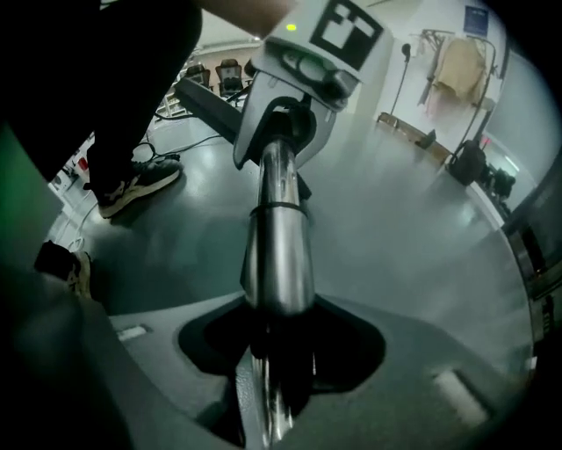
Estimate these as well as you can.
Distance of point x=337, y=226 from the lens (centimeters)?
25.5 centimeters
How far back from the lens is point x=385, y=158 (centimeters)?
48.1 centimeters
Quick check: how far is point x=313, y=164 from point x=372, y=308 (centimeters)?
38.9 centimeters
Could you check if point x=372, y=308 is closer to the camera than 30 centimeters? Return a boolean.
true
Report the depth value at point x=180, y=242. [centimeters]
22.2 centimeters
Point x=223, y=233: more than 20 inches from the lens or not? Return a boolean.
false
